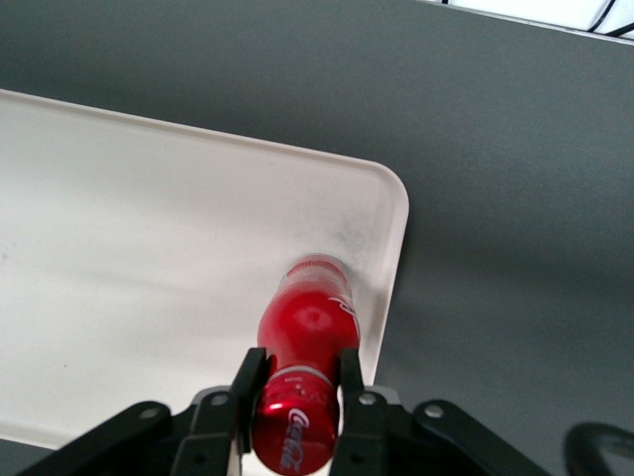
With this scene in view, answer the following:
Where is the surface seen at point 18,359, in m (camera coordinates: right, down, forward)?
(-0.245, 0.098, 0.306)

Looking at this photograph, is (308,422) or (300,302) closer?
(308,422)

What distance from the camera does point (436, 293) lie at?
303 millimetres

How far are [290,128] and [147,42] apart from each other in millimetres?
136

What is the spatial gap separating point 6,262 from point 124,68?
0.601 ft

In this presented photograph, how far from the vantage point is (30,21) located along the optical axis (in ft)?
0.999

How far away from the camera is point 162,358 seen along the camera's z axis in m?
0.304

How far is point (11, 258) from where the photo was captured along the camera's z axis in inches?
12.04

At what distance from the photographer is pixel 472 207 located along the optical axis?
30.2 centimetres

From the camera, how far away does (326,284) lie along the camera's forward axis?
18.3cm

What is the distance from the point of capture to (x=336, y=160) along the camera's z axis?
0.982ft

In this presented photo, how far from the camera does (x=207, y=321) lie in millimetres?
304

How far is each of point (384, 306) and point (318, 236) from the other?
76mm

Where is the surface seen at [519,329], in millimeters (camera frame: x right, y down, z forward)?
(158, 73, 302)

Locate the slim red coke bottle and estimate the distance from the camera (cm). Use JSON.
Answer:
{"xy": [302, 372], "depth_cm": 11.8}

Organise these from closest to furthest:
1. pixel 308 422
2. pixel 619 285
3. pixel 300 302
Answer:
1. pixel 308 422
2. pixel 300 302
3. pixel 619 285

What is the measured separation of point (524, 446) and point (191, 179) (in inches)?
13.42

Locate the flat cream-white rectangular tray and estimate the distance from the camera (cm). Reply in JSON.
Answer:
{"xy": [149, 249], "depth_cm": 30.4}

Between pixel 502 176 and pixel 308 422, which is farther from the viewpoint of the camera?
pixel 502 176
